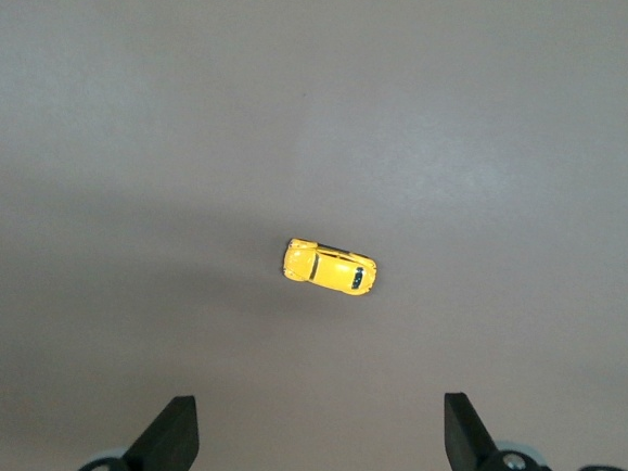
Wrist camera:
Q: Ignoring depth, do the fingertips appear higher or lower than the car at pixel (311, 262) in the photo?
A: The fingertips are lower in the photo.
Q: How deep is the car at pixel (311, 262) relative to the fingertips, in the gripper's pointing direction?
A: 29.4 cm from the fingertips.
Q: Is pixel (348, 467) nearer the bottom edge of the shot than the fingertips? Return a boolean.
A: True.
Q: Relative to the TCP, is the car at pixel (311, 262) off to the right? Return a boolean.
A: false
